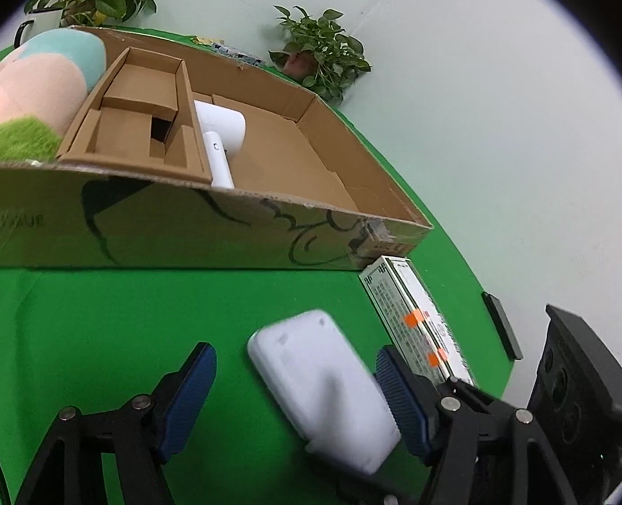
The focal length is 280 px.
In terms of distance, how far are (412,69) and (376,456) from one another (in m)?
1.016

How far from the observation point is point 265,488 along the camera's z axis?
9.7cm

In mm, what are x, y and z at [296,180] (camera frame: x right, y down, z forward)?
(-16, -82, 307)

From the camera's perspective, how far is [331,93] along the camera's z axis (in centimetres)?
90.6

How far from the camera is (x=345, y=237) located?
198 mm

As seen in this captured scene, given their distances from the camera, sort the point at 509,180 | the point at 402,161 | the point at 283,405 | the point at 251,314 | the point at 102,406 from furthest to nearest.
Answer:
the point at 402,161 → the point at 509,180 → the point at 251,314 → the point at 283,405 → the point at 102,406

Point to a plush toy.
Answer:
(21, 106)

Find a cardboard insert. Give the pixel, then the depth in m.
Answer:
(138, 115), 0.160 m

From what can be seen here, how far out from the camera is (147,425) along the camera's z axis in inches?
2.24

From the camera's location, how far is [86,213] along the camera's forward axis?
8.7cm

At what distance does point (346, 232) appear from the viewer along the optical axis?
193 millimetres

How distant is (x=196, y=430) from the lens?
4.00 inches

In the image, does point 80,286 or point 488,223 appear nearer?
point 80,286

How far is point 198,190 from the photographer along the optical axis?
11.0 cm

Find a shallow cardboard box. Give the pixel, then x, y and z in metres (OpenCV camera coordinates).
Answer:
(169, 227), at (-0.068, -0.013, 0.120)

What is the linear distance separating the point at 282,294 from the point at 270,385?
0.074 metres

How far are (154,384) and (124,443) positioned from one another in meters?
0.067

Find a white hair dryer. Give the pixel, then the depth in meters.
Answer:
(221, 142), 0.194 meters

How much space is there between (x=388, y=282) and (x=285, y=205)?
0.129 meters

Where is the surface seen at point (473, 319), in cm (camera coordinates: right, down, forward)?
(28.2, 11.0, 40.4)

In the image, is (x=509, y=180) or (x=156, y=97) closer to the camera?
(x=156, y=97)
